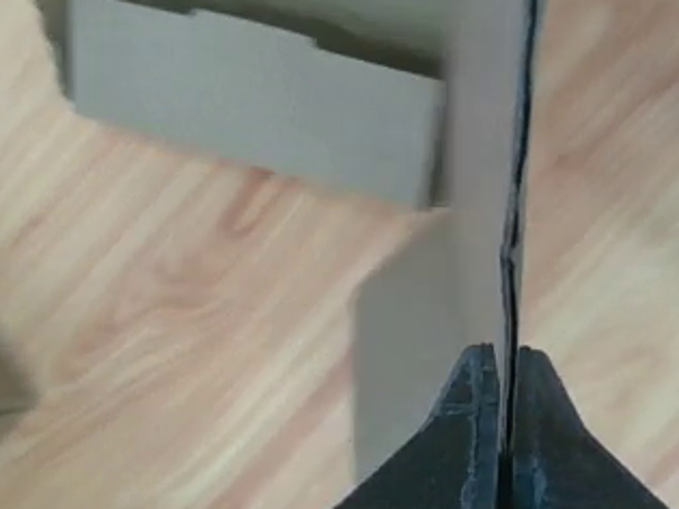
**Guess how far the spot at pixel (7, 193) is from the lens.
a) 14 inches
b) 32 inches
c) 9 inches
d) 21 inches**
d

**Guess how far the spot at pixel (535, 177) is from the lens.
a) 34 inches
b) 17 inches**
b

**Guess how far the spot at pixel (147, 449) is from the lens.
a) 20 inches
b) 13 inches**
a

